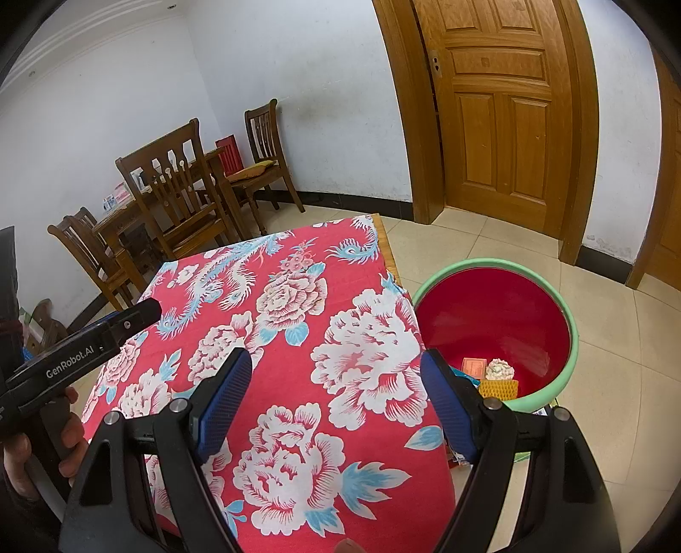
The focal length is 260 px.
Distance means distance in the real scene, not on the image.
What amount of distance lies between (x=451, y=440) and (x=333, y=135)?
5.698 ft

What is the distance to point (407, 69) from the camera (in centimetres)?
92.0

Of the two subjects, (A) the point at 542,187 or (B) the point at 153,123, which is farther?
(B) the point at 153,123

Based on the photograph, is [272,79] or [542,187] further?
[272,79]

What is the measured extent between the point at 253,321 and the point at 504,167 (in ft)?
4.826

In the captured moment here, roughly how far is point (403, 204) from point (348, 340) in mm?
1382

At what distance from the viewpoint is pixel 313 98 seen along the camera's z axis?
4.512 feet

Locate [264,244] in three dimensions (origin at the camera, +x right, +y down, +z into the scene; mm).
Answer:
(-155, -78, 526)

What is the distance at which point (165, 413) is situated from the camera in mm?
66

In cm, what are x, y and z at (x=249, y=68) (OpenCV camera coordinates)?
(-70.9, -169.2, 146.7)

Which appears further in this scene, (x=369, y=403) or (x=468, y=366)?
(x=468, y=366)

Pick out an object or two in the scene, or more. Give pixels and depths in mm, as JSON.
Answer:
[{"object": "red bin", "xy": [553, 298], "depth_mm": 277}, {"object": "collected trash", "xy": [494, 374], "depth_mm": 414}, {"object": "cloth-covered desk", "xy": [298, 340], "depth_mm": 308}]

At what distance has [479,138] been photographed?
1.138m

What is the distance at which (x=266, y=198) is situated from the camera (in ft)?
7.611

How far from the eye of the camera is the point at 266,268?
0.453 metres

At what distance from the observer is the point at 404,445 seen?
7.42 inches

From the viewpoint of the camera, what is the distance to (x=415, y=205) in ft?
4.713

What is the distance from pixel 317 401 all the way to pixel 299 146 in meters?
1.871
